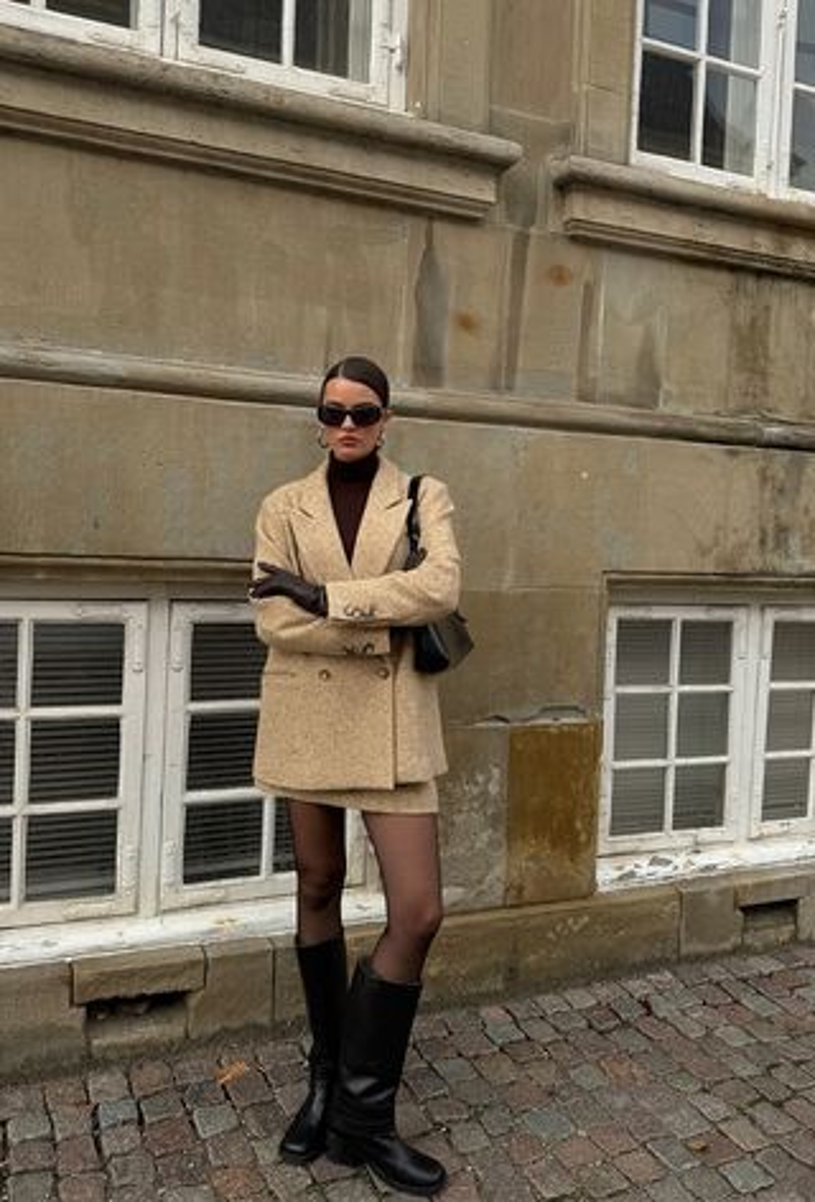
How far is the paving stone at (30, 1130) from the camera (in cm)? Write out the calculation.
Edges: (5, 1134), (49, 1120)
True size ≈ 13.3 cm
Size in pixels = √((49 − 5)² + (1134 − 1120)²) = 46 px
Focal length ≈ 1150 px
Depth = focal length × true size ÷ size in pixels = 1150 × 13.3 ÷ 46 = 332.5 cm
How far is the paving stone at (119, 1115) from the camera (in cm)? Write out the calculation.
Edges: (97, 1119), (138, 1110)
True size ≈ 12.6 cm
Size in pixels = √((138 − 97)² + (1119 − 1110)²) = 42 px
Depth = focal length × true size ÷ size in pixels = 1150 × 12.6 ÷ 42 = 345.0 cm
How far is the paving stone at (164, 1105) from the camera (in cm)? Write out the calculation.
Edges: (140, 1111), (181, 1102)
True size ≈ 12.9 cm
Size in pixels = √((181 − 140)² + (1111 − 1102)²) = 42 px
Depth = focal length × true size ÷ size in pixels = 1150 × 12.9 ÷ 42 = 353.2 cm
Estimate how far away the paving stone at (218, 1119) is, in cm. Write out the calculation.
Edges: (194, 1126), (236, 1113)
True size ≈ 12.8 cm
Size in pixels = √((236 − 194)² + (1126 − 1113)²) = 44 px
Depth = focal length × true size ÷ size in pixels = 1150 × 12.8 ÷ 44 = 334.5 cm
